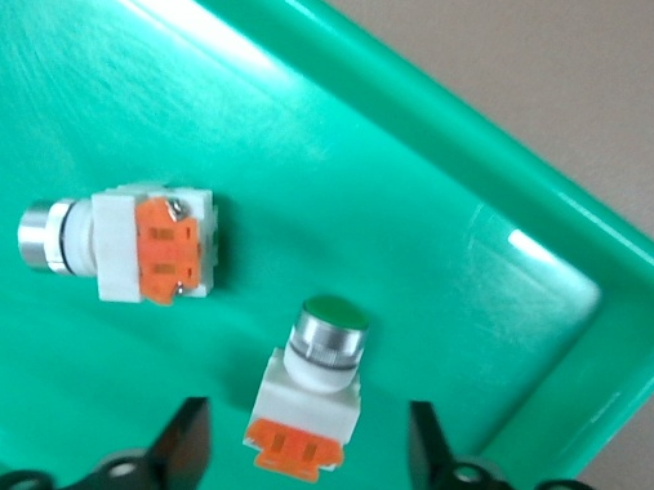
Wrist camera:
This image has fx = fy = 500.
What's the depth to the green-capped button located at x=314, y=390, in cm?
17.8 cm
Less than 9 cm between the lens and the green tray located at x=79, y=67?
No
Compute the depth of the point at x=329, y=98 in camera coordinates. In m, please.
0.181 m
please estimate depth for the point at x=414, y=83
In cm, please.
15.7 cm
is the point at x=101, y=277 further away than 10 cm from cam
Yes
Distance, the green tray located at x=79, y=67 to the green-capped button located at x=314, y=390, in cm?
14.3 cm
